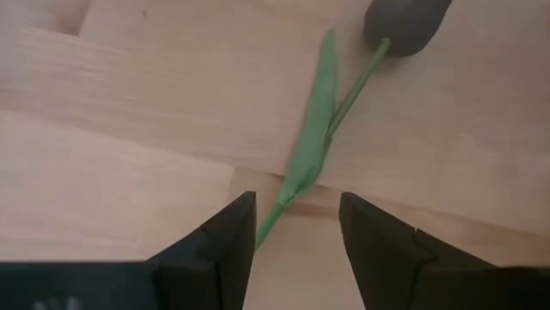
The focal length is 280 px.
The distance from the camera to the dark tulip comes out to 134 millimetres.
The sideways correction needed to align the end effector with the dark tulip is 51 millimetres right.
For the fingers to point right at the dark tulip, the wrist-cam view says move up.
